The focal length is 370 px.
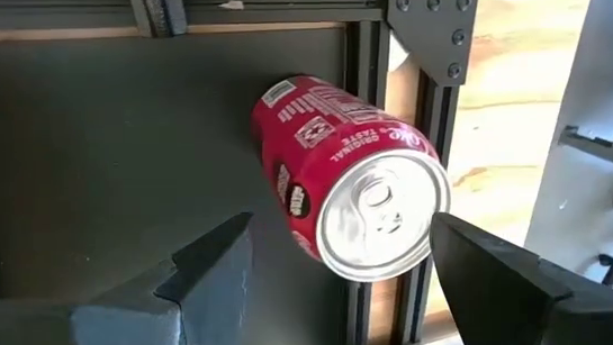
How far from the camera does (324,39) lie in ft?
0.707

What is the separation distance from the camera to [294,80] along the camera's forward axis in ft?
0.691

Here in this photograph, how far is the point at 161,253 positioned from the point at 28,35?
0.469 feet

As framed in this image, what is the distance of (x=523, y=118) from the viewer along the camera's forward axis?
0.292 meters

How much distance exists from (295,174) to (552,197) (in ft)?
5.284

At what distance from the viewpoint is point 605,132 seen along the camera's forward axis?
1416 millimetres

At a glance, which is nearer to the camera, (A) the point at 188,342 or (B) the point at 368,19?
(A) the point at 188,342

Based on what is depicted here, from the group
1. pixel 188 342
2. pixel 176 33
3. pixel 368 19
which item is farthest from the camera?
pixel 368 19

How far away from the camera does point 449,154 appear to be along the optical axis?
0.283 m

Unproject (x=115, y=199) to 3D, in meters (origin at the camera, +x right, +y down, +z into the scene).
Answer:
(-0.115, 0.016, 0.217)

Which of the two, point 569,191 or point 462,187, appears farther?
point 569,191

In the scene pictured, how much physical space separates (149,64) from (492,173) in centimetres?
27.2

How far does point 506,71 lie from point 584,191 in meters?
1.540

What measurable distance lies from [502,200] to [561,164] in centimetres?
130.6

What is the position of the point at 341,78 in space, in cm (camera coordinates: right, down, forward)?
(2.2, -6.0, 22.8)

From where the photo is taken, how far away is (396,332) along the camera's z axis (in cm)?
33.6

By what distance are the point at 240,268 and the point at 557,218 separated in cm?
174.1

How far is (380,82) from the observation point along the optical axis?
222 mm

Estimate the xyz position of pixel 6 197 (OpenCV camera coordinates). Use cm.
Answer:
(-16.6, 1.4, 19.8)

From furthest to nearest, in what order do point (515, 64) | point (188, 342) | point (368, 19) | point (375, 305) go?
point (375, 305) > point (515, 64) > point (368, 19) > point (188, 342)

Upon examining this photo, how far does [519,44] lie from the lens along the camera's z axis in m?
0.262

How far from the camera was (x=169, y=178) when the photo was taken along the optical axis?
8.74 inches

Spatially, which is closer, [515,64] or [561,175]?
[515,64]
